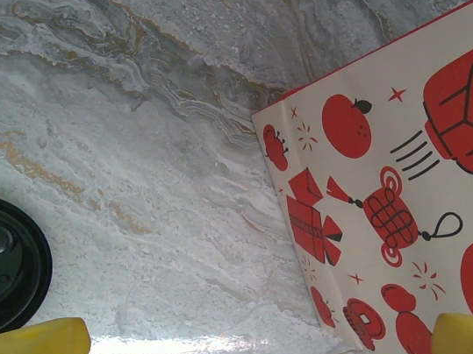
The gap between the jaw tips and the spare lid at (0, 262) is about 0.194m.
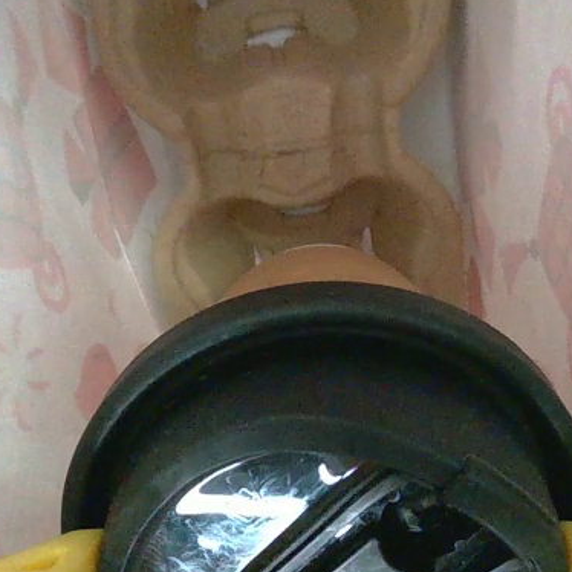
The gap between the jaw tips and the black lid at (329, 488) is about 0.024m.
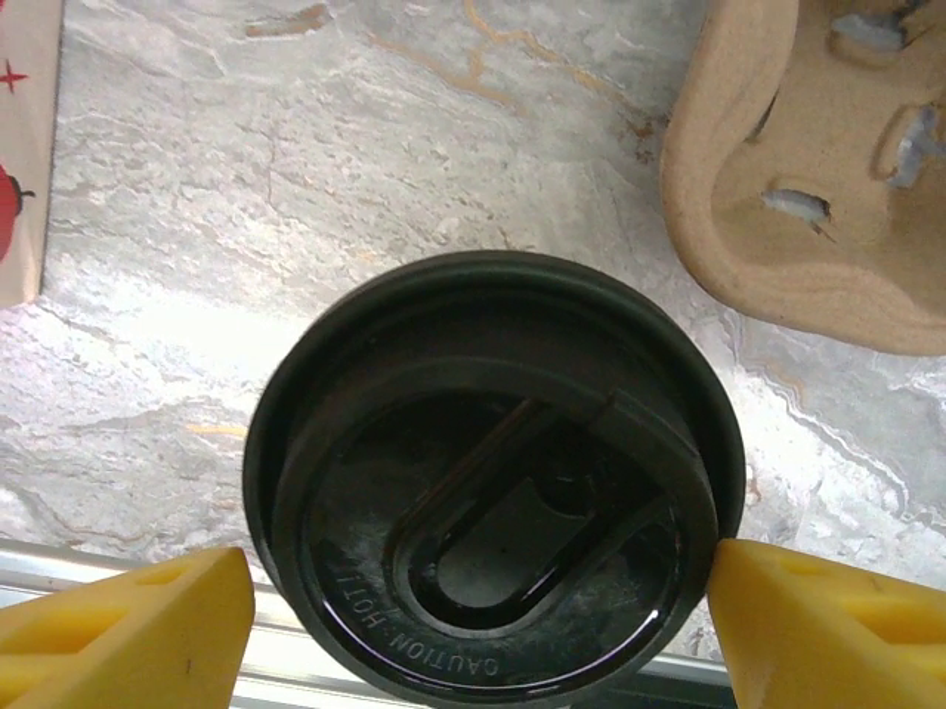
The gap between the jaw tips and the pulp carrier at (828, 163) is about 0.155m.
